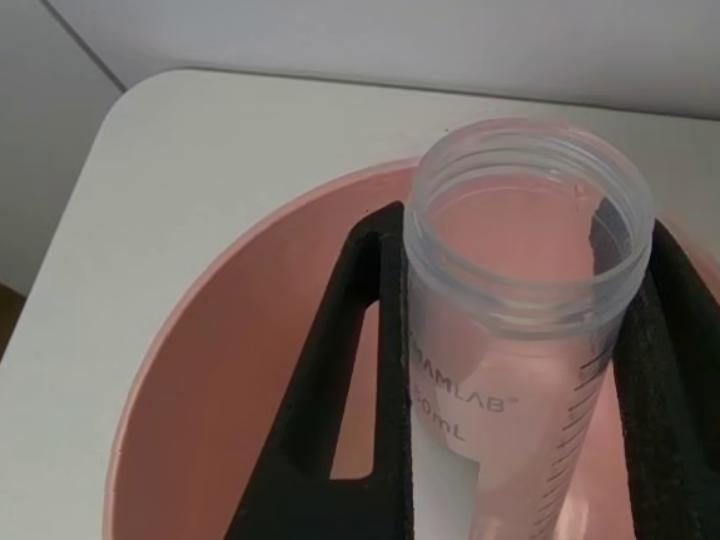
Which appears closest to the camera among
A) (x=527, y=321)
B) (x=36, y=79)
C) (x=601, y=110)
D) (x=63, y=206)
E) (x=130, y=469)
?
(x=527, y=321)

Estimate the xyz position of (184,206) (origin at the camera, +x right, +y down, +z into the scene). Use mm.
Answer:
(-63, -24, 305)

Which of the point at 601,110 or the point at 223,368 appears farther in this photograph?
the point at 601,110

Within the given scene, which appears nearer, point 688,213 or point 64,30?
point 688,213

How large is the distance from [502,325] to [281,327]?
126mm

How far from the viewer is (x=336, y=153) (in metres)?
0.296

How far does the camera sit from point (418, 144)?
0.944ft

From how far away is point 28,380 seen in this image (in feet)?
0.970

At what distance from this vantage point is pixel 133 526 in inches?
7.25

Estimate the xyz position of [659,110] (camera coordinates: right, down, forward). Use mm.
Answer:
(104, -55, 271)

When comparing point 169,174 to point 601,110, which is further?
point 169,174

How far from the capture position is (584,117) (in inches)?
10.82

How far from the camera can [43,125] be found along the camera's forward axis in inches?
16.93

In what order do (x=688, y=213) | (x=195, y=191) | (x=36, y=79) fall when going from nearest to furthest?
(x=688, y=213) < (x=195, y=191) < (x=36, y=79)

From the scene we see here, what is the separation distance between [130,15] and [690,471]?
279mm

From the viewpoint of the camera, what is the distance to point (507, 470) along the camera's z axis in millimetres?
124

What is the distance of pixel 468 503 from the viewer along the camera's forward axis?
13.2 centimetres

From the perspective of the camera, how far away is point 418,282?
4.27 inches

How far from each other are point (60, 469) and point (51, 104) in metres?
0.192

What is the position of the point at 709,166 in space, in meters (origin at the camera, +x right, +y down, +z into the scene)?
(0.116, -0.034, 0.257)

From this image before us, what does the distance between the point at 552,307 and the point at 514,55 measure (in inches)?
7.19

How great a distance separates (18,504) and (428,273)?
228 millimetres

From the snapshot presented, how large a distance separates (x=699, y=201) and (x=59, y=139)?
1.080 feet
